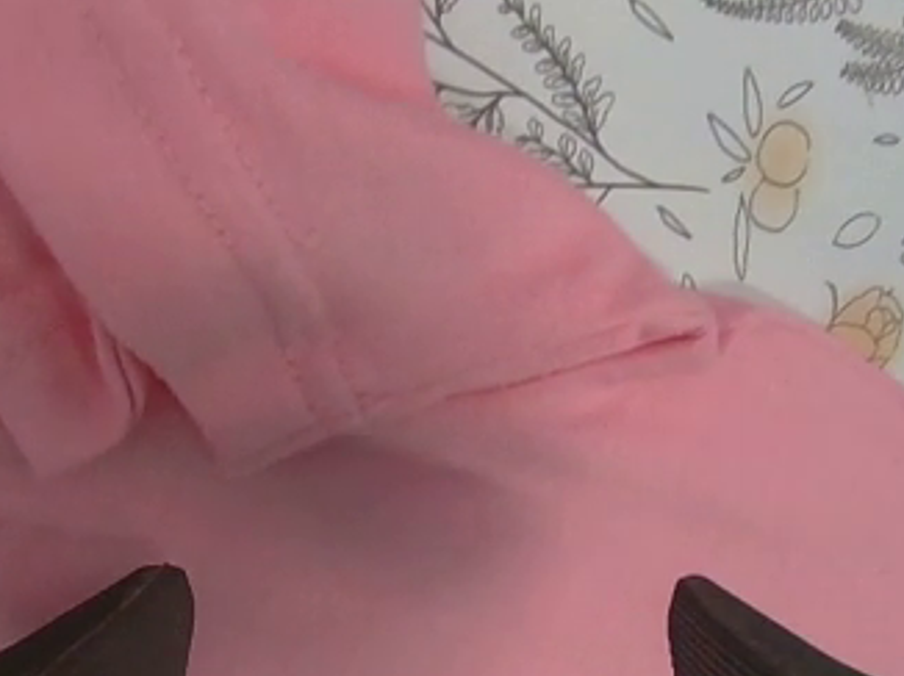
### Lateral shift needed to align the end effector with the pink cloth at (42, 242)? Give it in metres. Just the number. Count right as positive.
-0.046

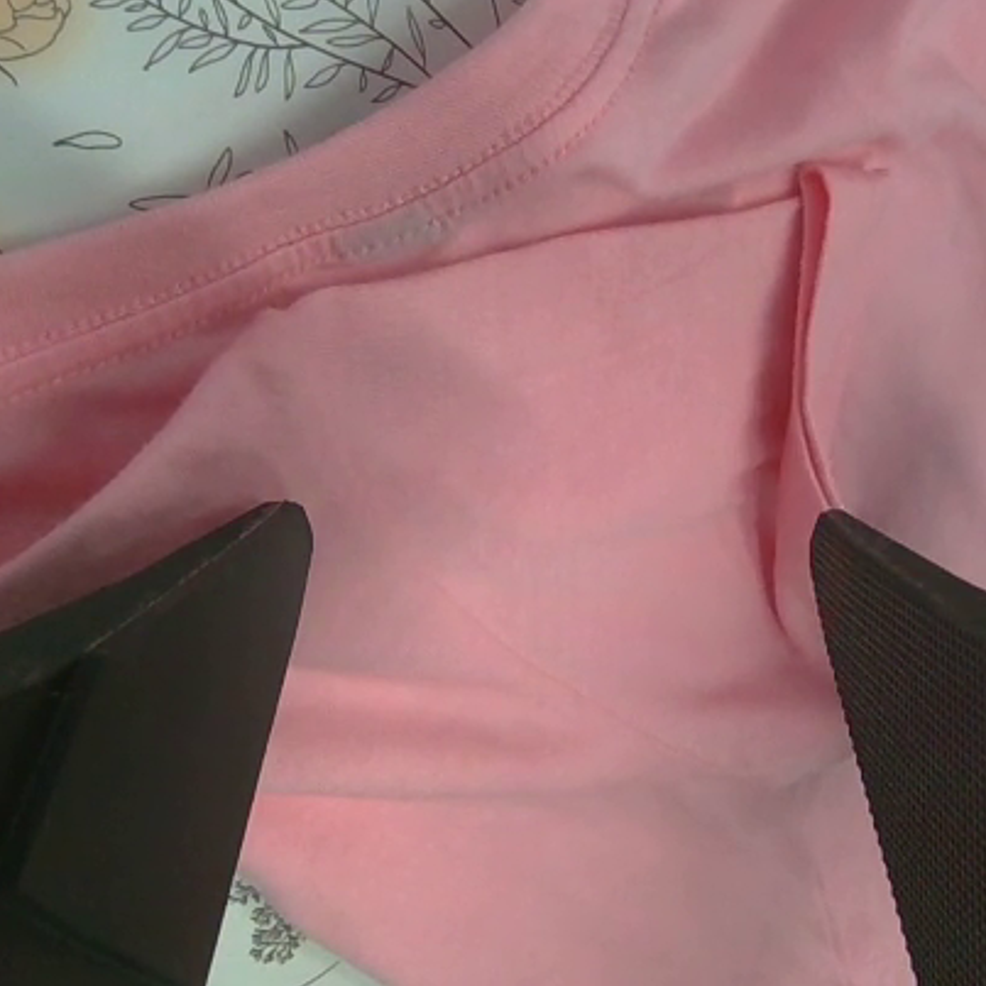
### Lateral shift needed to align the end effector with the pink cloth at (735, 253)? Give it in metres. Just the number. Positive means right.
0.039

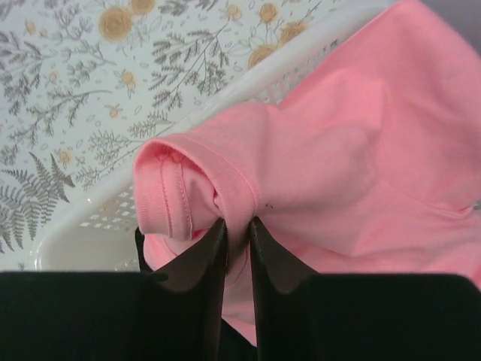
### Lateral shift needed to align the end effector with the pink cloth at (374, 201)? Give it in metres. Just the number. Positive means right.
0.095

